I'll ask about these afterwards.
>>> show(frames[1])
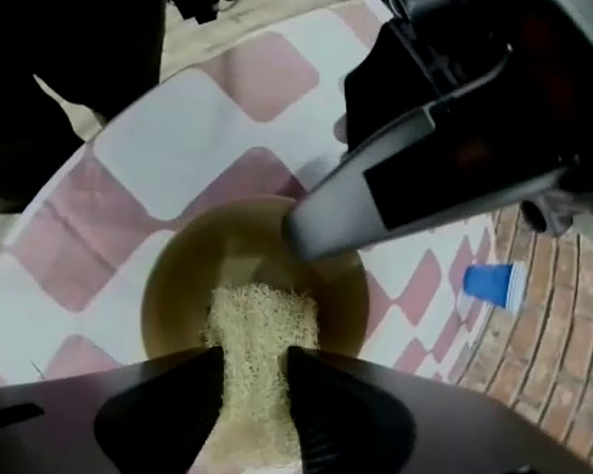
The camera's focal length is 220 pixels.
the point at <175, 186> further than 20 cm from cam No
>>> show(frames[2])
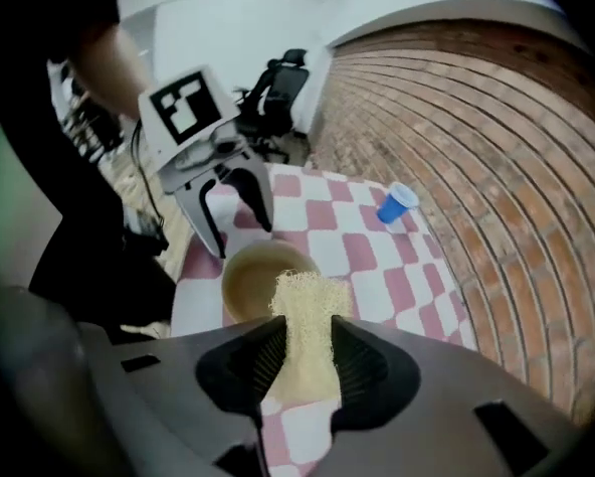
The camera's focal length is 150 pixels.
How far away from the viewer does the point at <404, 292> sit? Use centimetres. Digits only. 25.5
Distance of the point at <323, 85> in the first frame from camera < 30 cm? Yes
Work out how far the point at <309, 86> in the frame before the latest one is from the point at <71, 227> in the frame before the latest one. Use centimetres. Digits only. 21.2
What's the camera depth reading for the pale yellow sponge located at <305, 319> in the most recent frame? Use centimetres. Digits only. 10.8
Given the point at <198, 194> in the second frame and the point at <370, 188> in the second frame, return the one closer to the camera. point at <198, 194> in the second frame
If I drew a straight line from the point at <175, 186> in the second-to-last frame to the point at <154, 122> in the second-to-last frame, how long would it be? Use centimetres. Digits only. 4.7
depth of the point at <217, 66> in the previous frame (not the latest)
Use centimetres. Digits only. 13.3
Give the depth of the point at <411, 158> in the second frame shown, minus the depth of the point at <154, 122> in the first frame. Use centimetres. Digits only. 34.7
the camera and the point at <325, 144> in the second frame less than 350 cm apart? Yes
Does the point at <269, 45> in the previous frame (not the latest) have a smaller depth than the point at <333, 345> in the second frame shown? No
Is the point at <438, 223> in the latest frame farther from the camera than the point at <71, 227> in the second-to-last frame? Yes
